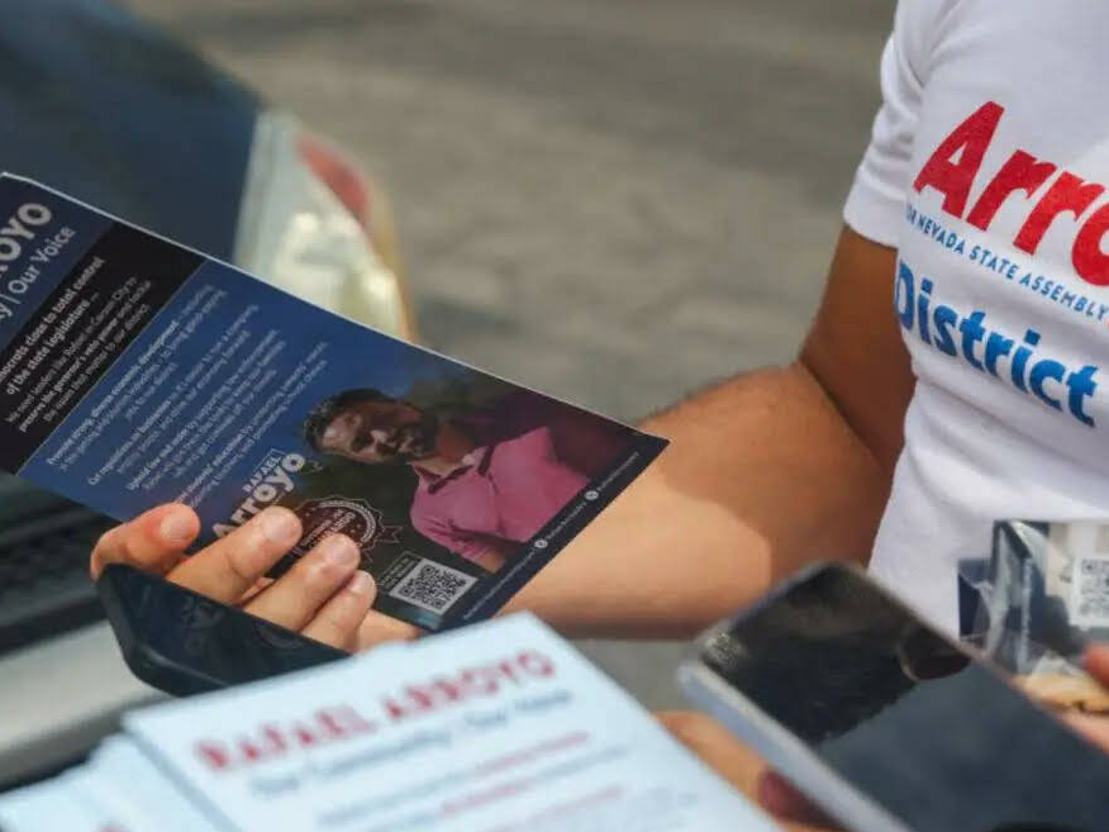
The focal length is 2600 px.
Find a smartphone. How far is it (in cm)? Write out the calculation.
Position in the image: (198, 637)
Edges: (103, 603), (346, 655)
Size in the image = √((346 - 103)² + (655 - 603)²) = 249 px
True size ≈ 7.1 cm
Depth = focal length × true size / size in the image = 2600 × 7.1 / 249 = 74.1 cm
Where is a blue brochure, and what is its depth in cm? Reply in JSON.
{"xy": [231, 405], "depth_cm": 73.6}
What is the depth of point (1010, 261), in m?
0.81
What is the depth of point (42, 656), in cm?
105.5
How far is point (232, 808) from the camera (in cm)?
60.0
